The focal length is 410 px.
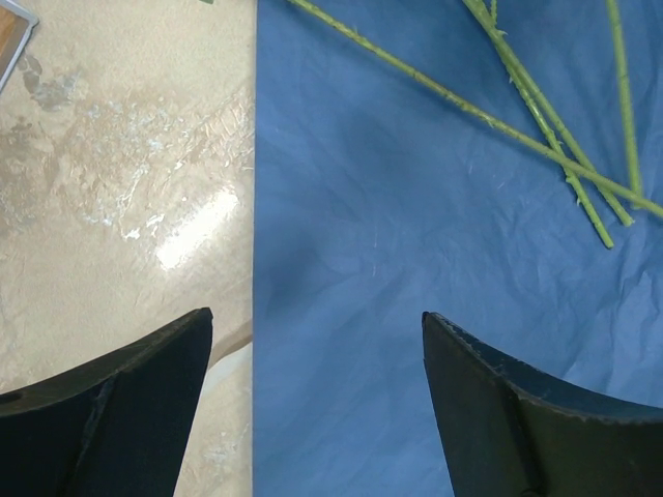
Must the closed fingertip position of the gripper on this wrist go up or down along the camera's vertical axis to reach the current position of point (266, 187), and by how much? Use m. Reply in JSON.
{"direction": "up", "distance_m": 0.063}

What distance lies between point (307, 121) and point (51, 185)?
0.167 meters

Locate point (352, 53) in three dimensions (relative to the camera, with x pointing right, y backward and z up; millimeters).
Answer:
(9, -250, 123)

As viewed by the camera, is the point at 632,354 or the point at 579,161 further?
the point at 632,354

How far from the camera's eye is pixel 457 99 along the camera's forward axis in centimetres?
25.8

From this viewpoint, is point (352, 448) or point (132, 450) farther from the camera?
point (352, 448)

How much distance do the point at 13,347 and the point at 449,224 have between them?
0.999 feet

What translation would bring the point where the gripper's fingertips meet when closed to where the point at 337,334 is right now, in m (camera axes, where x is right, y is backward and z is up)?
(0.007, -0.121, -0.031)

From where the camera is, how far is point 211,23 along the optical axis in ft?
0.795

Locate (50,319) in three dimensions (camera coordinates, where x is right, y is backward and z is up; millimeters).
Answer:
(-193, -267, -45)

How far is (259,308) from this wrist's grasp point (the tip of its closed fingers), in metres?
0.115

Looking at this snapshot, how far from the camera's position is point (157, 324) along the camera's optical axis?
0.898ft

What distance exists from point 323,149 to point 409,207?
68 millimetres

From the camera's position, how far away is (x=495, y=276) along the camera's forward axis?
0.930 feet

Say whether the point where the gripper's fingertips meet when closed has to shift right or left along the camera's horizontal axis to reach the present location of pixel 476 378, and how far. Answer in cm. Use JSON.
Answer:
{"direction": "right", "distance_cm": 4.0}

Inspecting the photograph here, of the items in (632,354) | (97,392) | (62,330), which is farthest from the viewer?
(632,354)

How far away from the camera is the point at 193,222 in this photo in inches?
10.36

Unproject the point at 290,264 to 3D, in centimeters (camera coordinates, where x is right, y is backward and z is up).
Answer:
(-3.0, -25.5, -0.8)

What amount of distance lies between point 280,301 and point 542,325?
0.629 feet

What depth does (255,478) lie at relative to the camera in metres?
0.277

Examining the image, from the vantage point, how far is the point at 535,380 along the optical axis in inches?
3.31

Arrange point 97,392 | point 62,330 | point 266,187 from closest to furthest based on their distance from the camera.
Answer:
1. point 97,392
2. point 266,187
3. point 62,330

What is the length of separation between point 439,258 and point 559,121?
0.117 metres

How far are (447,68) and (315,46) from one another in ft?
0.279

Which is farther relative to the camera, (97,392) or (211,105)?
(211,105)

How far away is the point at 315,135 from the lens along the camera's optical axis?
251 millimetres

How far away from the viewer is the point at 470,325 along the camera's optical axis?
286 millimetres
